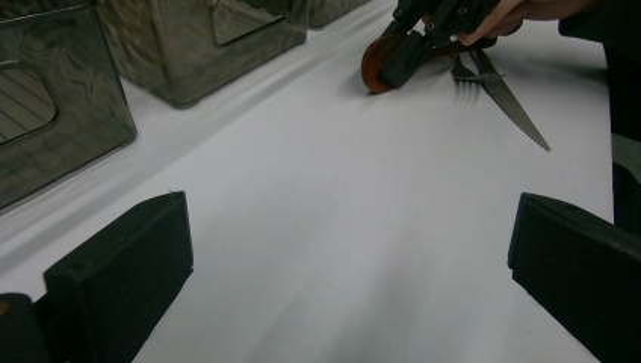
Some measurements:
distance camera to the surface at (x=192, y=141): 0.203m
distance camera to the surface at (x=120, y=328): 0.064m
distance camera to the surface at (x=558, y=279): 0.070m
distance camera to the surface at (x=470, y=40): 0.264m
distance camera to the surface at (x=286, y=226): 0.169m
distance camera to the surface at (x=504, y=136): 0.242m
